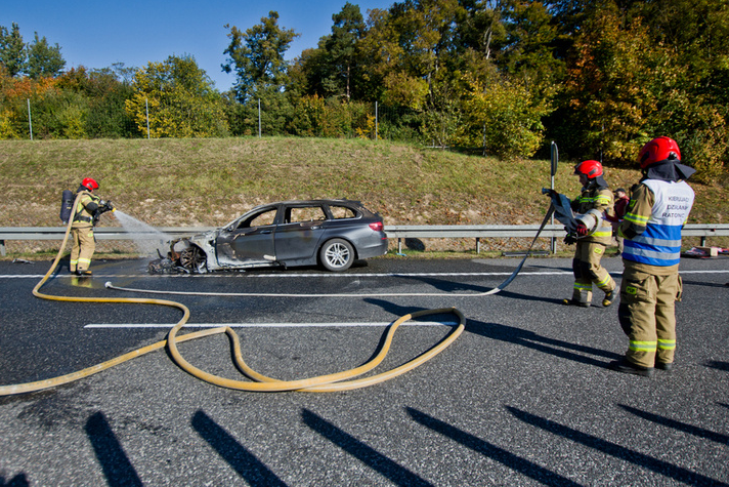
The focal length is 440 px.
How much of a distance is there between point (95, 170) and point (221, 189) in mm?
5567

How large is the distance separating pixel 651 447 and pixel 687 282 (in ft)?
20.9

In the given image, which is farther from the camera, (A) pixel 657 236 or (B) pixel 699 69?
(B) pixel 699 69

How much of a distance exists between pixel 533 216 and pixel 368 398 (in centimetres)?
1431

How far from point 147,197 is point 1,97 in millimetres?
19647

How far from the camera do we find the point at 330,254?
8.83m

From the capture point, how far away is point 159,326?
5143 mm

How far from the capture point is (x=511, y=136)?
20.3m

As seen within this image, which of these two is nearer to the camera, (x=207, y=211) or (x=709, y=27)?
(x=207, y=211)

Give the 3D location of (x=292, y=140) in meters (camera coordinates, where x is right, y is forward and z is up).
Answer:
(-3.44, 20.70, 4.83)

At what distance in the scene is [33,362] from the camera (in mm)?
4040

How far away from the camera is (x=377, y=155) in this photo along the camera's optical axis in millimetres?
19773

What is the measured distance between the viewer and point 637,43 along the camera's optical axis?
21679 millimetres

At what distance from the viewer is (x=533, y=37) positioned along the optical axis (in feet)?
118

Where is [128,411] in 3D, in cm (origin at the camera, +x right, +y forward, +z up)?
(-175, 320, -124)

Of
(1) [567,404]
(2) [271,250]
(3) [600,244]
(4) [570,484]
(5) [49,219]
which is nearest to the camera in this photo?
(4) [570,484]

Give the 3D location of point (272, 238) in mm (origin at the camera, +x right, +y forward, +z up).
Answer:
(-1820, 8646, 104)

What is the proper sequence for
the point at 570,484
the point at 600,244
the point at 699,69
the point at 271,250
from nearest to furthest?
the point at 570,484, the point at 600,244, the point at 271,250, the point at 699,69

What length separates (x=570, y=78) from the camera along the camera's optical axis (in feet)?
83.8

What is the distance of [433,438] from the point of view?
2.98m

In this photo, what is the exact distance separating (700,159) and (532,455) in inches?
890

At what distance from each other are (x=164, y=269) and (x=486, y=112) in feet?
55.0

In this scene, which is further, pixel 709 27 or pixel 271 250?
pixel 709 27
